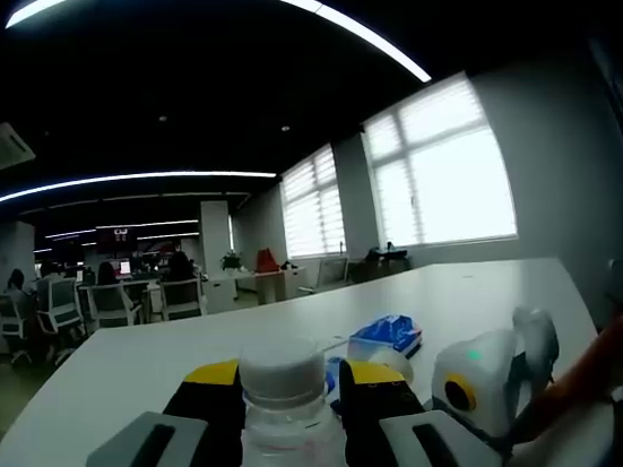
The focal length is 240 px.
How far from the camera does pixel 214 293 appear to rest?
2.914 m

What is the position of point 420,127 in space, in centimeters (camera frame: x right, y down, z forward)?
(127.9, -126.0, 241.5)

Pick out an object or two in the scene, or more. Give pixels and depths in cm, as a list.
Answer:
- blue packet (388, 331): 39.1 cm

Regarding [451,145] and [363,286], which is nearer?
[363,286]

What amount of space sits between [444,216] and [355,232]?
1297mm

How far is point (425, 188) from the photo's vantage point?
243.8 centimetres

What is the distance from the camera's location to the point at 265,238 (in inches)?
210.23

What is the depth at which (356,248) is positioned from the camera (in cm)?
324.3

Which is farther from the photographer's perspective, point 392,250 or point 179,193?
point 179,193

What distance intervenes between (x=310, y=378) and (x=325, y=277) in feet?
8.502

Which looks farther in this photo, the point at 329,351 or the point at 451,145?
the point at 451,145

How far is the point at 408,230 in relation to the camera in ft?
8.716

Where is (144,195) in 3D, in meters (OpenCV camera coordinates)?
(-3.325, -0.834, 3.918)

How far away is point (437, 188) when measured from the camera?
2.319m

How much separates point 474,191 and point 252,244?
15.636 ft

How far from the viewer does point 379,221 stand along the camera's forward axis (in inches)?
116.51

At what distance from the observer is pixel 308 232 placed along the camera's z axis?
425.5 centimetres

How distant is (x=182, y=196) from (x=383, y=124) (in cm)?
414.2
